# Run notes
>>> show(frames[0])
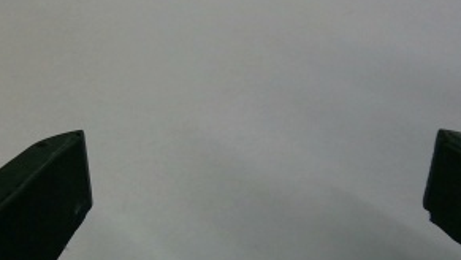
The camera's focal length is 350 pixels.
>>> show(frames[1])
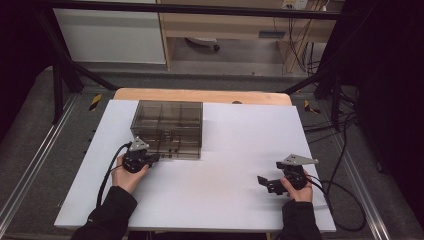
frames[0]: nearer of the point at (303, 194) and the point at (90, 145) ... The point at (303, 194)
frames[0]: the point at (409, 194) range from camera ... 12.7 cm
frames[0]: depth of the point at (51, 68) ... 19.4 cm
